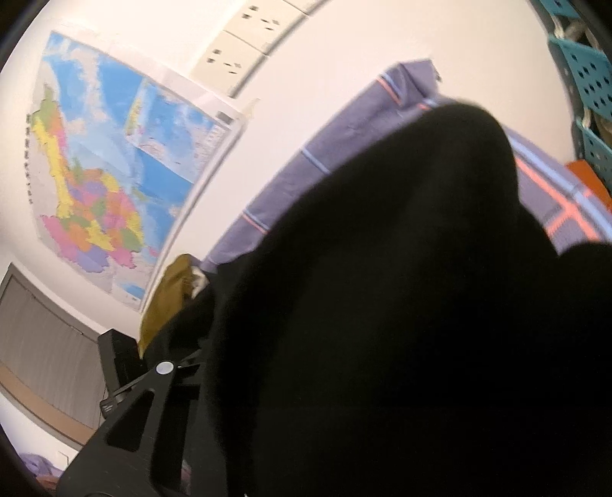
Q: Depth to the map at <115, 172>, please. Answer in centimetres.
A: 37.1 cm.
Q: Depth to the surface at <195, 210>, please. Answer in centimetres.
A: 45.6 cm.
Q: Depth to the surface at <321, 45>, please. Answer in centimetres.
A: 23.9 cm.
